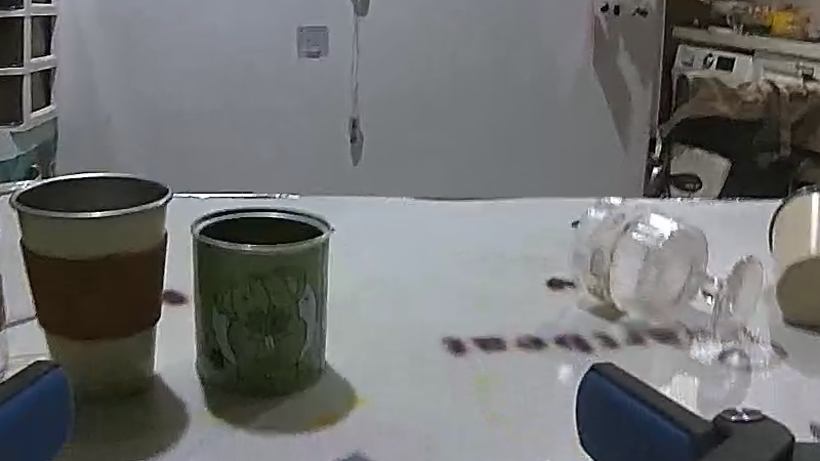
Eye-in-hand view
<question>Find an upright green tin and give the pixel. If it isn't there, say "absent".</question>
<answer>(262, 301)</answer>
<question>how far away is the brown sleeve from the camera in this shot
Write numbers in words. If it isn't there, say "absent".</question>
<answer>Fourteen inches</answer>
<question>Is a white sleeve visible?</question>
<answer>No</answer>
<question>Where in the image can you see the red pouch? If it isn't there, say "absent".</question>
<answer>absent</answer>
